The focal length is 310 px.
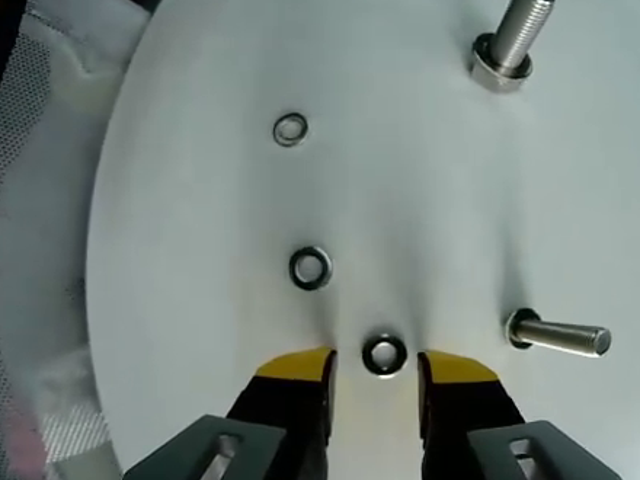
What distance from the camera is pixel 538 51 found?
0.135 m

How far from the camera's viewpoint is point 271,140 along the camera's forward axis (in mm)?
148

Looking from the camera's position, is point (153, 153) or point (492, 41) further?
point (153, 153)

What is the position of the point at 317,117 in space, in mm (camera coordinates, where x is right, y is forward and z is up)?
(-2, 146, 61)

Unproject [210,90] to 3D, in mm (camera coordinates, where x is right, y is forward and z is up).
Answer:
(-68, 161, 86)

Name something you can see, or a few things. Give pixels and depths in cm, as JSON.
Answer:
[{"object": "small upright bolt", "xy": [559, 332], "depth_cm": 7.7}, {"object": "small washer", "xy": [384, 354], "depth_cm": 12.2}, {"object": "table", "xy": [252, 38], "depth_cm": 16.4}]

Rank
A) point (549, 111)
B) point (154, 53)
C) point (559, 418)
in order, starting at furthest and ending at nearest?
point (154, 53) > point (549, 111) > point (559, 418)

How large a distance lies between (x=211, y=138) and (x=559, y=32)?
0.251 m

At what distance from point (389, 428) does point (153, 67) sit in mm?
263

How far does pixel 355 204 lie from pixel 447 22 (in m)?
0.136

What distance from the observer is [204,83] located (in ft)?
0.534

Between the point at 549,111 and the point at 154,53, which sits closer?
the point at 549,111

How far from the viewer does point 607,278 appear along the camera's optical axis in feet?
0.358

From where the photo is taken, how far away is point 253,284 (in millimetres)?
137

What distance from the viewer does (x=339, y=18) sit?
0.158 meters

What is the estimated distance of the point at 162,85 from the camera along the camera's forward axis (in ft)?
0.558

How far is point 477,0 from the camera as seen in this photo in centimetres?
14.8

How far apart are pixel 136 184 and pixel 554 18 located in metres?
0.319
